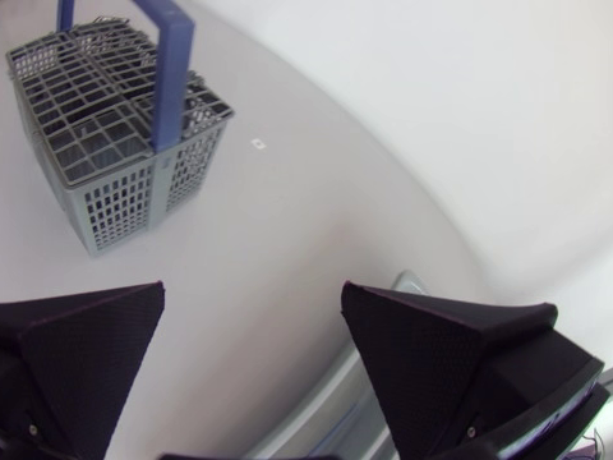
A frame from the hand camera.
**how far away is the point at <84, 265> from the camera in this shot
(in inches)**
8.1 inches

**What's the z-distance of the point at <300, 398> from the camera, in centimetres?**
25.2 centimetres

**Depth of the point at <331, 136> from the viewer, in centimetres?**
49.3 centimetres

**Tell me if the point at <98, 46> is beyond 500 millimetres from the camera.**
No

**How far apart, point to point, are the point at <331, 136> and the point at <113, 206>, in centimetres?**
39.6 centimetres

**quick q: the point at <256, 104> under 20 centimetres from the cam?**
No

